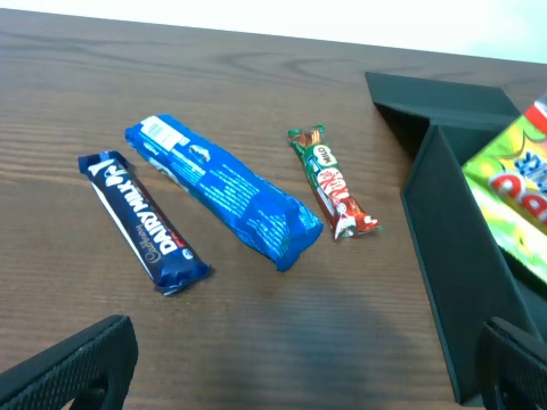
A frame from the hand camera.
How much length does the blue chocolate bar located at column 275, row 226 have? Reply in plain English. Probably 16.8 centimetres.
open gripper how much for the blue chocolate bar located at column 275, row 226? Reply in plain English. Around 4.2 centimetres, I'd say.
